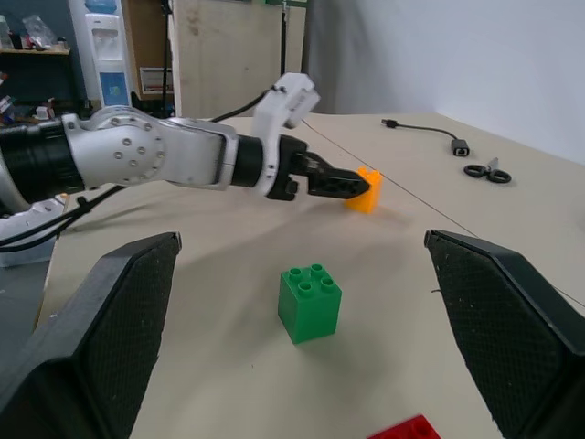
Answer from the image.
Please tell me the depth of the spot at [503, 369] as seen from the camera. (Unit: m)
0.070 m from the camera.
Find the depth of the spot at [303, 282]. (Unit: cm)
23.9 cm from the camera.
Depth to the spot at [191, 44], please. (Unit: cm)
Roughly 110.8 cm from the viewpoint.
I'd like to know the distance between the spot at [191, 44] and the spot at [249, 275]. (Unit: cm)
About 103.0 cm apart.
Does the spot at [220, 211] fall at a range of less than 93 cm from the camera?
yep
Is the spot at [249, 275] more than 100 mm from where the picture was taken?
yep
